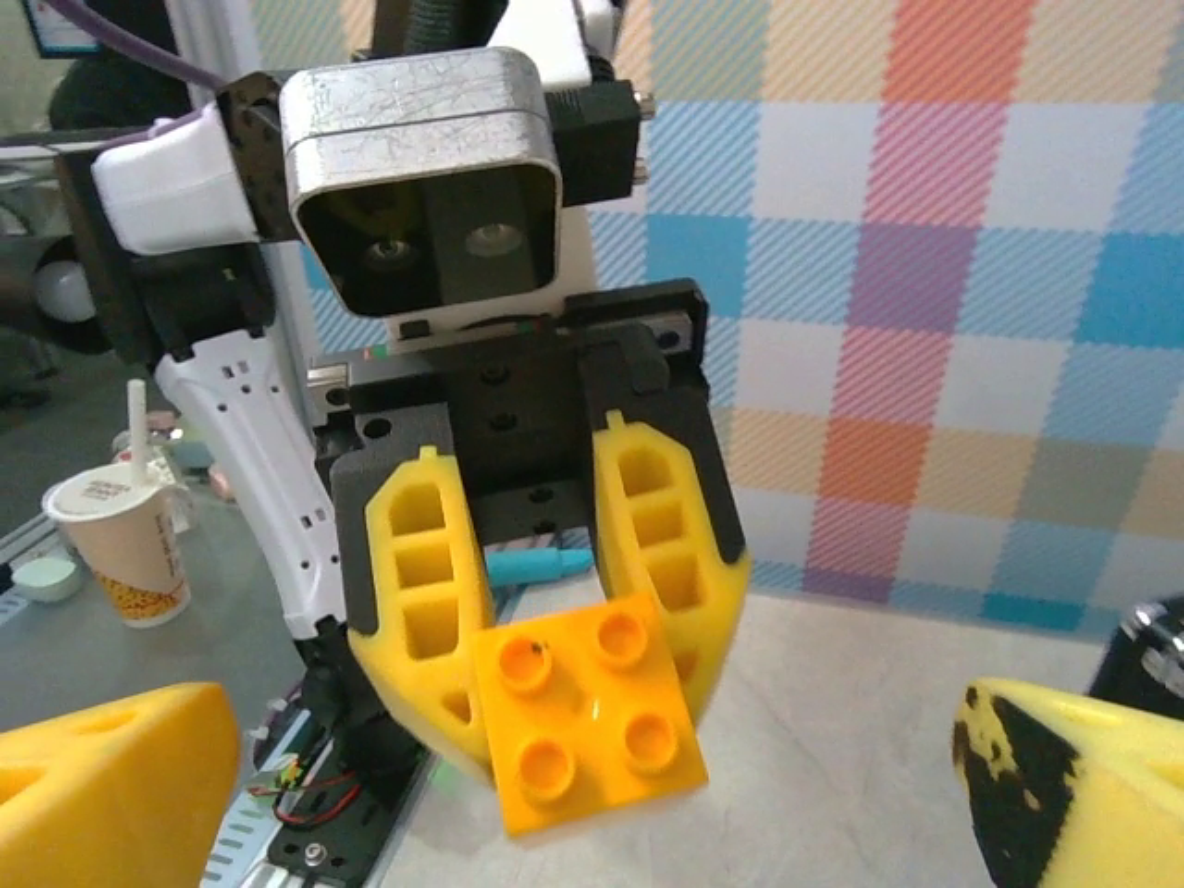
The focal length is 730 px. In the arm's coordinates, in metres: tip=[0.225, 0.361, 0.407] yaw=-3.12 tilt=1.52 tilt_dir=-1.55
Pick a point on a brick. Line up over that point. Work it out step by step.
Brick: pixel (592, 711)
Spot straight below the gripper: (590, 830)
Offset right in the picture ≈ 0.000 m
Offset up in the picture ≈ 0.016 m
Picture right, in the arm's axes = (cos(yaw), sin(yaw)) = (cos(-3.12), sin(-3.12)) = (-1.000, -0.022)
Picture up, in the arm's axes = (-sin(yaw), cos(yaw)) = (0.022, -1.000)
Move = offset right · picture right + offset up · picture up = 0.000 · (-1.000, -0.022) + 0.016 · (0.022, -1.000) = (0.000, -0.016) m
New position = tip + move = (0.225, 0.361) + (0.000, -0.016) = (0.225, 0.345) m
Length of the move = √(0.000² + (-0.016)²) = 0.016 m
Lined up to begin with (within 0.02 m)? 0.016 < 0.02, so yes
